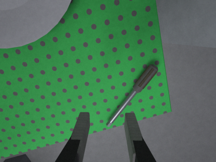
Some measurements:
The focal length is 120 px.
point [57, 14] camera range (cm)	14.5
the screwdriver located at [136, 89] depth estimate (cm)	18.7
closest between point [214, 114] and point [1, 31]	point [1, 31]
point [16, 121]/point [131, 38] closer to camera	point [131, 38]
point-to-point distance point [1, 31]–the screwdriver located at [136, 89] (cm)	19.4
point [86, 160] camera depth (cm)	138.6
